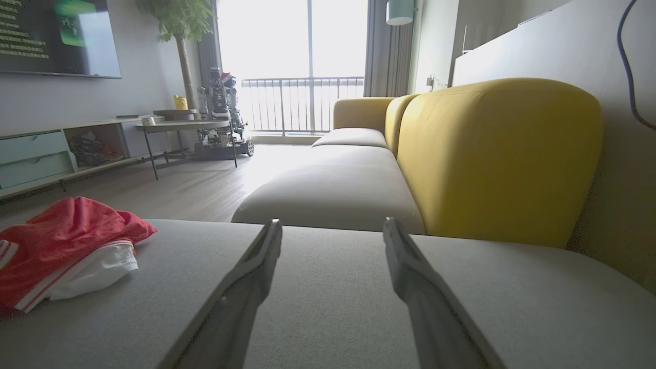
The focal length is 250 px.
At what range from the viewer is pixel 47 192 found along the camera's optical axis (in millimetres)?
1869

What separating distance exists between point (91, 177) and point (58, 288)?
273.4 centimetres

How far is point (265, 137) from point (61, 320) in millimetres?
3718

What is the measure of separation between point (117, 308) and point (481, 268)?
1.694 ft

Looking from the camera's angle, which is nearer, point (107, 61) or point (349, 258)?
point (349, 258)

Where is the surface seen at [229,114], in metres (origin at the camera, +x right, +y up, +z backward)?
(-1.082, 0.784, -2.802)

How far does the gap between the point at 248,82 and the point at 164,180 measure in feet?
7.14

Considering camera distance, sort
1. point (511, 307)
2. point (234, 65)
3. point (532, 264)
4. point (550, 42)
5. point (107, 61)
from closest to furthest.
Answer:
point (511, 307), point (532, 264), point (550, 42), point (107, 61), point (234, 65)

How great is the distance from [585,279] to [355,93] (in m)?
3.52

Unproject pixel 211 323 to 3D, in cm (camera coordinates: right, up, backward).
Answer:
(-3.0, -3.5, -6.4)

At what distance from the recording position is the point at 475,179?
1.828 feet

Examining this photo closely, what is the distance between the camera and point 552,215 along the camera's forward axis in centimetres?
52.2

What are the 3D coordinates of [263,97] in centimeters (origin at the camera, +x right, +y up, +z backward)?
(-95.8, 131.6, -382.5)

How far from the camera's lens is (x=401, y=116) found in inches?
63.94

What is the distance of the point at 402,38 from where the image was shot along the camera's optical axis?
314.2 centimetres

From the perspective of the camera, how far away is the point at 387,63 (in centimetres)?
327.6

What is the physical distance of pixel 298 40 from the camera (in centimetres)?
348.4

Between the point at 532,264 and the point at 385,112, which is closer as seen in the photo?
the point at 532,264

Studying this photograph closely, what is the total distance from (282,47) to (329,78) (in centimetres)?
79.8

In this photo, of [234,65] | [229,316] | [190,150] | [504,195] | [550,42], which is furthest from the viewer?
[234,65]

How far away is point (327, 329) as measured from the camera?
284mm

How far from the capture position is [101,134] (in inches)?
86.96

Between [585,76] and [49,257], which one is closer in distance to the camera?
[49,257]
